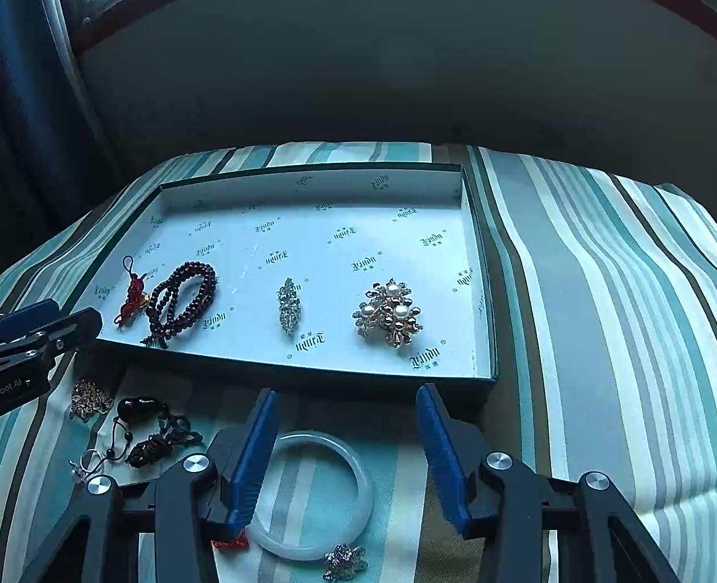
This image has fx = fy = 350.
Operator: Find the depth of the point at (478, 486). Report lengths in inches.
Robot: around 2.7 inches
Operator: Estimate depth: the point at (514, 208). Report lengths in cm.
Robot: around 32.3 centimetres
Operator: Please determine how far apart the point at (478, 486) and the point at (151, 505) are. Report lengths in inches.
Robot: around 3.1 inches
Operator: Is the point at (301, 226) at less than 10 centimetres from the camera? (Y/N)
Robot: N
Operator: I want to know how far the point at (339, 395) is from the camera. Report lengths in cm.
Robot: around 18.3 centimetres
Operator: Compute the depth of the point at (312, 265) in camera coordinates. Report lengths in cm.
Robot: around 26.3 centimetres
